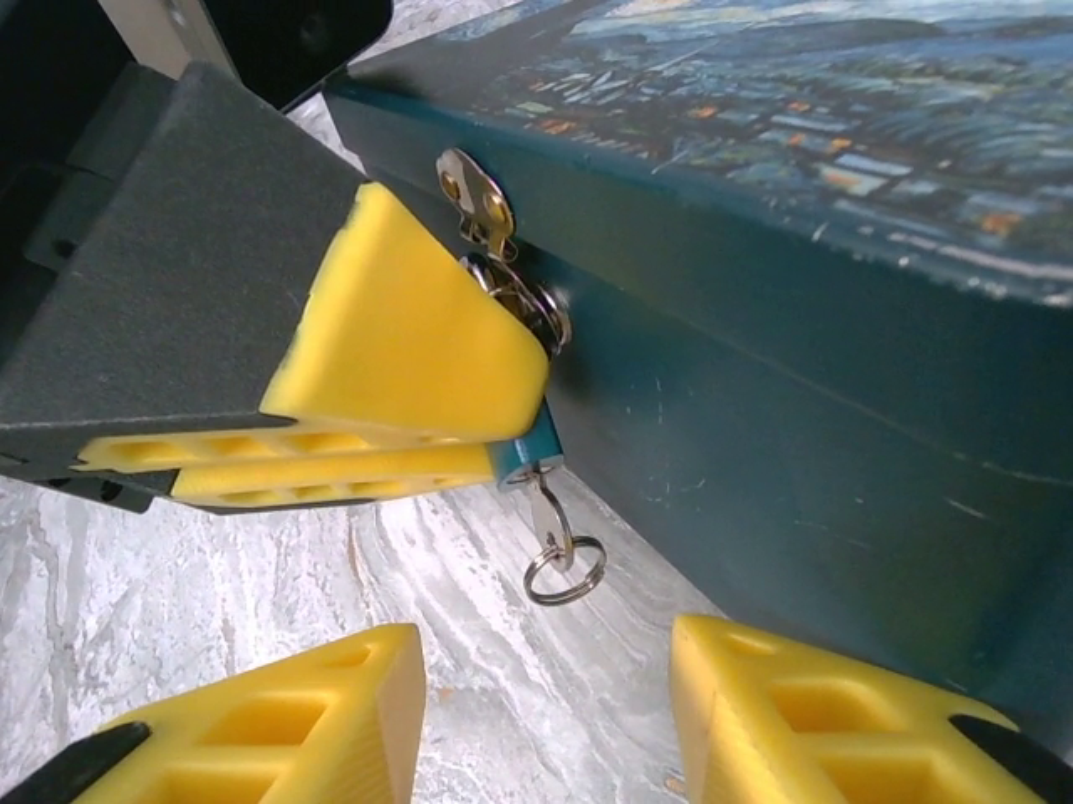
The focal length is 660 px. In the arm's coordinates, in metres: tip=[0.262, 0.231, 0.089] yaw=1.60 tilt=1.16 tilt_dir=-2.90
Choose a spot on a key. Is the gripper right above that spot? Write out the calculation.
Key: at (537, 496)
Where the gripper would land: (695, 743)
Offset right in the picture ≈ -0.001 m
Offset up in the picture ≈ 0.025 m
Picture right, in the arm's axes = (cos(yaw), sin(yaw)) = (cos(1.60), sin(1.60)) = (-0.029, 1.000)
Picture up, in the arm's axes = (-sin(yaw), cos(yaw)) = (-1.000, -0.029)
Move = offset right × picture right + offset up × picture up = -0.001 × (-0.029, 1.000) + 0.025 × (-1.000, -0.029) = (-0.025, -0.002) m
Target = tip + move = (0.262, 0.231) + (-0.025, -0.002) = (0.237, 0.229) m
Length of the move = √((-0.025)² + (-0.002)²) = 0.025 m
Lined up (within 0.02 m)? 0.025 ≥ 0.02, so no
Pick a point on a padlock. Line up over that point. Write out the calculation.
Padlock: at (533, 446)
Where the gripper would land: (695, 743)
Offset right in the picture ≈ 0.003 m
Offset up in the picture ≈ 0.029 m
Picture right, in the arm's axes = (cos(yaw), sin(yaw)) = (cos(1.60), sin(1.60)) = (-0.029, 1.000)
Picture up, in the arm's axes = (-sin(yaw), cos(yaw)) = (-1.000, -0.029)
Move = offset right × picture right + offset up × picture up = 0.003 × (-0.029, 1.000) + 0.029 × (-1.000, -0.029) = (-0.029, 0.002) m
Target = tip + move = (0.262, 0.231) + (-0.029, 0.002) = (0.233, 0.233) m
Length of the move = √((-0.029)² + 0.002²) = 0.029 m
Lined up to begin with (within 0.02 m)? 0.029 ≥ 0.02, so no
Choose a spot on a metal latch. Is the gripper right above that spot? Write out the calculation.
Metal latch: at (478, 200)
Where the gripper would land: (695, 743)
Offset right in the picture ≈ 0.008 m (measured parallel to the ground, though from here the point appears left of the landing spot)
Offset up in the picture ≈ 0.056 m
Picture right, in the arm's axes = (cos(yaw), sin(yaw)) = (cos(1.60), sin(1.60)) = (-0.029, 1.000)
Picture up, in the arm's axes = (-sin(yaw), cos(yaw)) = (-1.000, -0.029)
Move = offset right × picture right + offset up × picture up = 0.008 × (-0.029, 1.000) + 0.056 × (-1.000, -0.029) = (-0.056, 0.006) m
Target = tip + move = (0.262, 0.231) + (-0.056, 0.006) = (0.206, 0.237) m
Length of the move = √((-0.056)² + 0.006²) = 0.056 m
Lined up (within 0.02 m)? 0.056 ≥ 0.02, so no
